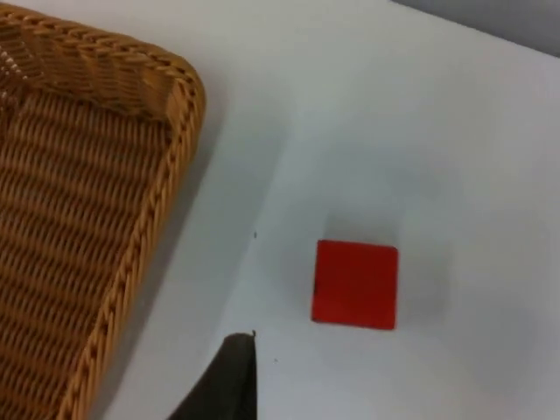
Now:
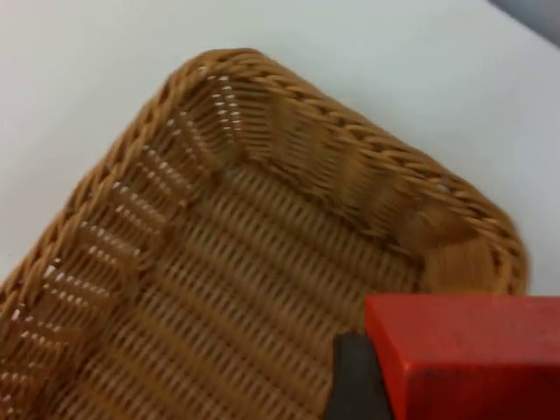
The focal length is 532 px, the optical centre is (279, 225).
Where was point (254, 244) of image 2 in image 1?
[48, 147]
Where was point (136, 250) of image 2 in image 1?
out of view
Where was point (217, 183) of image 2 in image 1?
[11, 113]
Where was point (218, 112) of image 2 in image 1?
out of view
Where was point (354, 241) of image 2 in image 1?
[119, 123]
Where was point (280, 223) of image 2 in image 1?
[64, 127]
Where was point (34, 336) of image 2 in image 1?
out of view
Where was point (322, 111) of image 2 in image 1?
[50, 27]
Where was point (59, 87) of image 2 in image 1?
out of view
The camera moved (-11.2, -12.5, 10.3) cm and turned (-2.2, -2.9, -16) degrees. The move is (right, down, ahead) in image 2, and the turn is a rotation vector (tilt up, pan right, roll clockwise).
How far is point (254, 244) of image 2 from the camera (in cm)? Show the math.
In image 1: (48, 147)
Lens distortion: small
With the camera's turn undone = (48, 147) rotated by (2.2, 2.9, 16) degrees = (110, 71)
Disparity in y = 71 - 244 = -173 px
Pixels from centre = 71 - 225 = -154 px
Depth = (focal length * move down - pixels from centre * move ahead) / disparity = (532 * (-12.5) - (-154) * 10.3) / (-173) = (-6650 - (-1586.2)) / (-173) = -5063.8 / (-173) = 29.3 cm
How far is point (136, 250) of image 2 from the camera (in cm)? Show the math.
In image 1: out of view, so can't triangulate
Estimated depth ~ 29.5 cm
